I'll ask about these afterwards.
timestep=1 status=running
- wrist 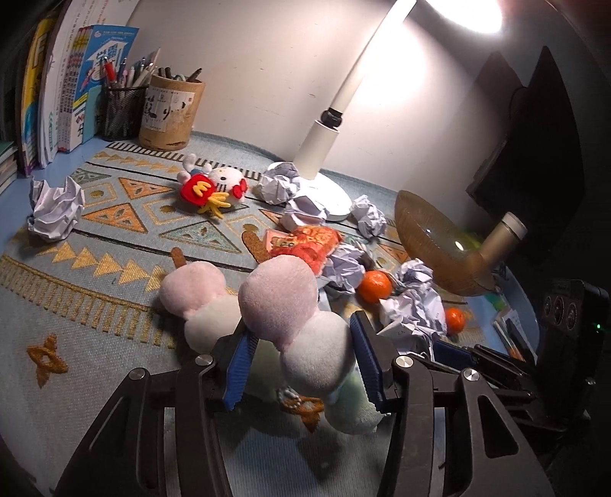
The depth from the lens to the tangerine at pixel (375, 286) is 0.244 m.
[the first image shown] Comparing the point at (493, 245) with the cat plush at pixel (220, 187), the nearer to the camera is the cat plush at pixel (220, 187).
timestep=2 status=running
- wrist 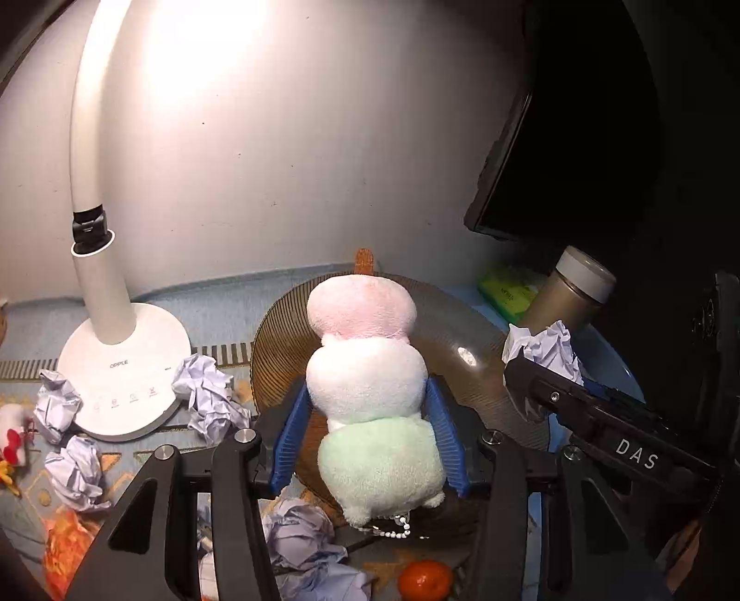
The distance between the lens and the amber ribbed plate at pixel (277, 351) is 0.215 m.
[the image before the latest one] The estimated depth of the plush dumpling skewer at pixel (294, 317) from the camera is 0.100 m.
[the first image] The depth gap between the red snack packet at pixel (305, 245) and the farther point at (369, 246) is 0.159 m.
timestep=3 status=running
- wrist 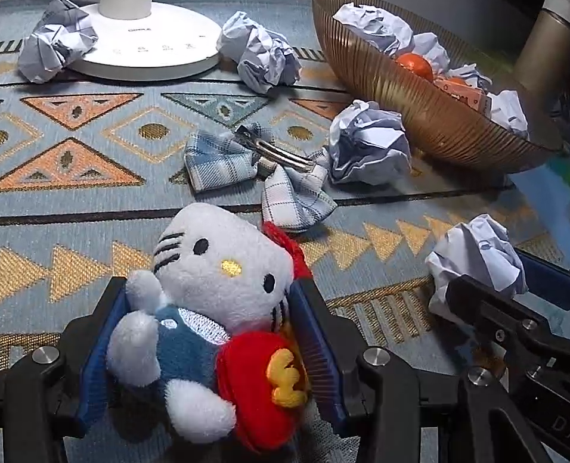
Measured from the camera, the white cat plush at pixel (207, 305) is 0.110 m away.
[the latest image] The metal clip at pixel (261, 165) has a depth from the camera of 0.199 m.
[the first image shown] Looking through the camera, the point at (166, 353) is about 0.131 m away.
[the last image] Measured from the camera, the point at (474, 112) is 0.191 m away.
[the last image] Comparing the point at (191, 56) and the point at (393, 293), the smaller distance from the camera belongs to the point at (393, 293).
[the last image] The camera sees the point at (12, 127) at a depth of 0.168 m.
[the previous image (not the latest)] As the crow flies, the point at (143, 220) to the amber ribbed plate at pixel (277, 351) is 0.198 m.
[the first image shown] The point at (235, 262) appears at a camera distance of 0.220 m.
